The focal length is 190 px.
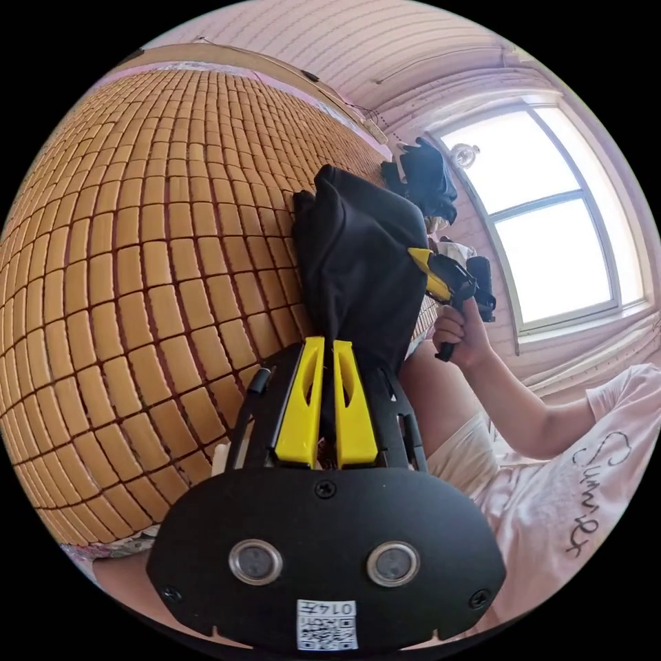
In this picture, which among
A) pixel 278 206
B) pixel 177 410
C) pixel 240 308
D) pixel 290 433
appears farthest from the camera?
pixel 278 206

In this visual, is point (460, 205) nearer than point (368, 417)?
No

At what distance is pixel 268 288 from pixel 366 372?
0.420 ft

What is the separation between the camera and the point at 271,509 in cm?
3.9

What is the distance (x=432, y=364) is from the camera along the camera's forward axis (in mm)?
420

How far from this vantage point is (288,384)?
86 millimetres

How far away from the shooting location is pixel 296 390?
0.277 feet

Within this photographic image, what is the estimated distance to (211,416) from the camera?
0.390 feet

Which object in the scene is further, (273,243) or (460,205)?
(460,205)

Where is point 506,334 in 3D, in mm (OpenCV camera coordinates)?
(1516, -37, 1279)

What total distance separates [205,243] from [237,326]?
80 mm

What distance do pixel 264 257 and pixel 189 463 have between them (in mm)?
190

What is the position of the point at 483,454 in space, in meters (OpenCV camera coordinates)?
(0.303, 0.230, 0.274)

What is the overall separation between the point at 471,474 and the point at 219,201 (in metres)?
0.541

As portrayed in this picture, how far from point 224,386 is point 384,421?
4.64 inches

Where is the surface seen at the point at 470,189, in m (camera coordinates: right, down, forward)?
(1.137, -1.226, 1.051)

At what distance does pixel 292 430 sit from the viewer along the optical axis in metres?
0.068

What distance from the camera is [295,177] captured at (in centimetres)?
23.6

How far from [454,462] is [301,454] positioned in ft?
1.194

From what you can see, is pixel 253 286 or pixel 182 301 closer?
pixel 182 301

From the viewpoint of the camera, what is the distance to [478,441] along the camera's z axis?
29.8 cm

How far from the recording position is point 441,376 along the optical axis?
1.293ft

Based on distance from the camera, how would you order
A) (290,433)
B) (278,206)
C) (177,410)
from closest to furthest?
(290,433)
(177,410)
(278,206)
